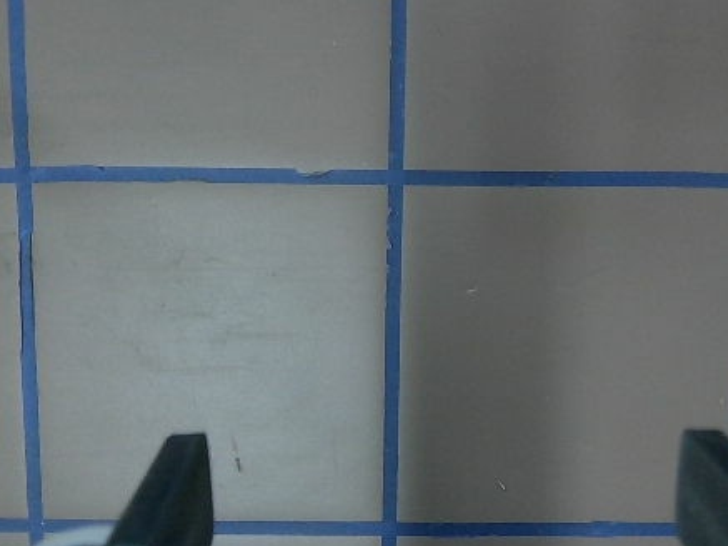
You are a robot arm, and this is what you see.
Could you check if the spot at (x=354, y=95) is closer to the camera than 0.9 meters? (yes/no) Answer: Yes
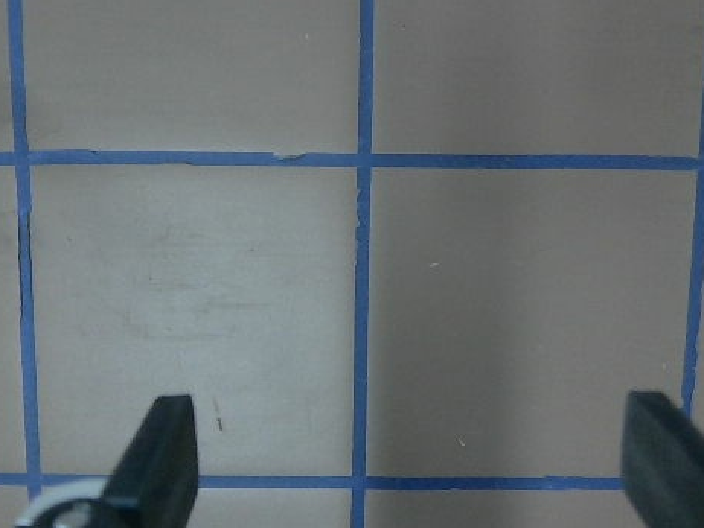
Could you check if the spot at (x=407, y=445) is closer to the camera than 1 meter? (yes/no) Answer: Yes
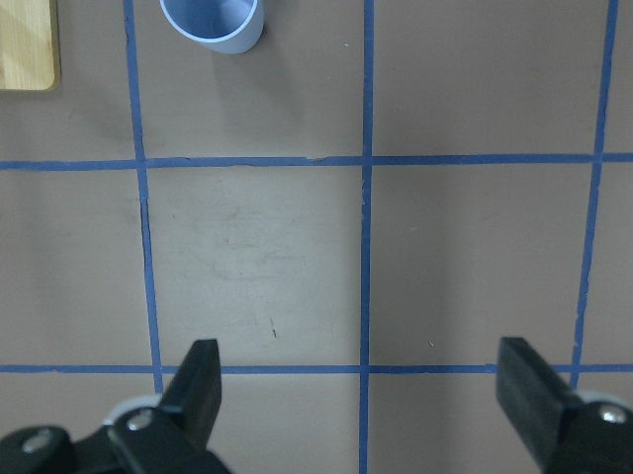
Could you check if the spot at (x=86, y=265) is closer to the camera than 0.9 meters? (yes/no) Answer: Yes
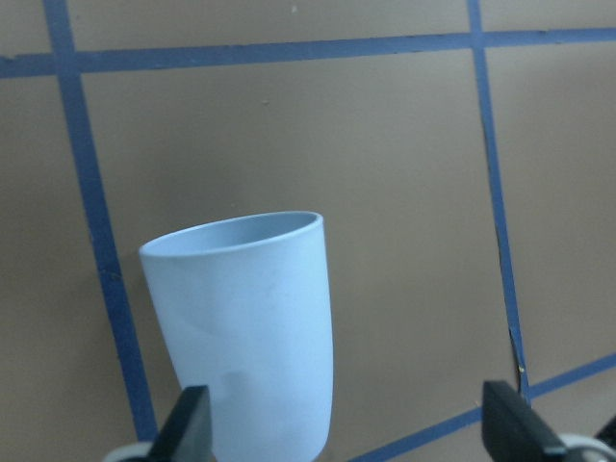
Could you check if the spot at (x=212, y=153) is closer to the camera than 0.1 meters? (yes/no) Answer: No
